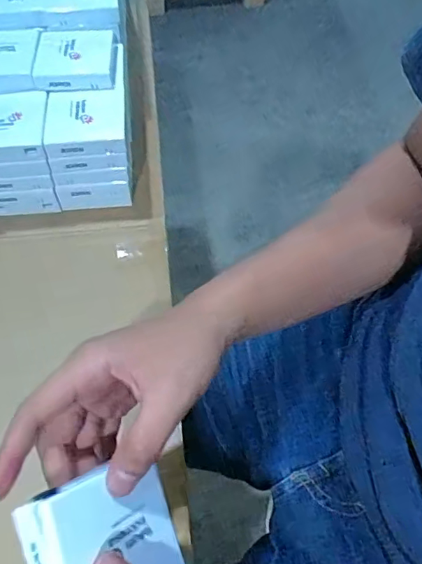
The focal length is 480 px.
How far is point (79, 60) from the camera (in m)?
0.543
